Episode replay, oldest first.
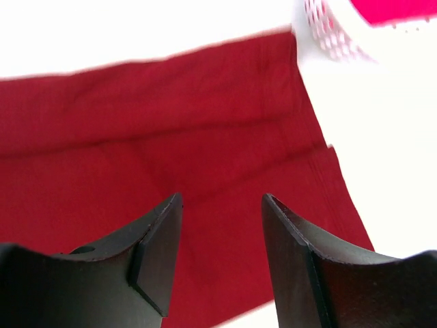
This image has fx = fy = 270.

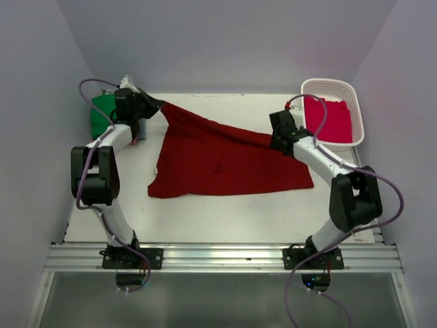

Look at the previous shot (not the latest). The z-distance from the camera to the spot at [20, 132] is 219 millimetres.
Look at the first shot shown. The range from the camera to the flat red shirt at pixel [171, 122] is 231 millimetres.
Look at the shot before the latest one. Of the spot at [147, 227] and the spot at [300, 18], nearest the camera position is the spot at [147, 227].
